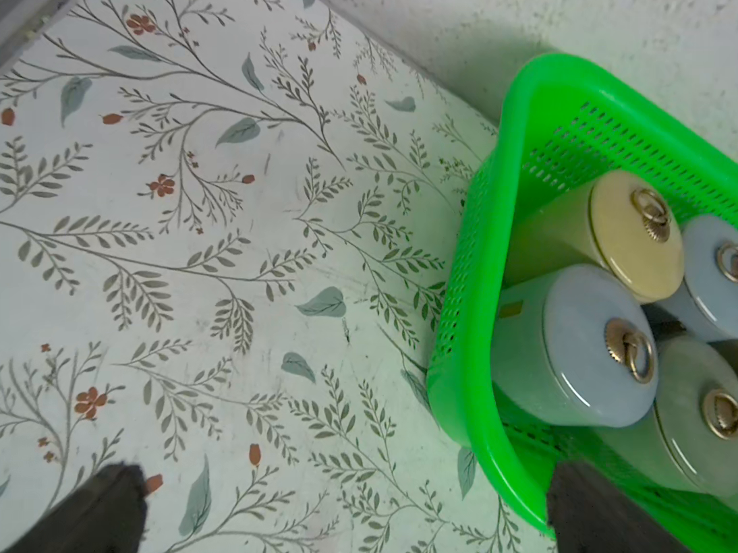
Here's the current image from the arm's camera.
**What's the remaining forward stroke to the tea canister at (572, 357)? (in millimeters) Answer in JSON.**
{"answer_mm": 108}

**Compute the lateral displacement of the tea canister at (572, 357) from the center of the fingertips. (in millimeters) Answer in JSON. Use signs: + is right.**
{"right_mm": 104}

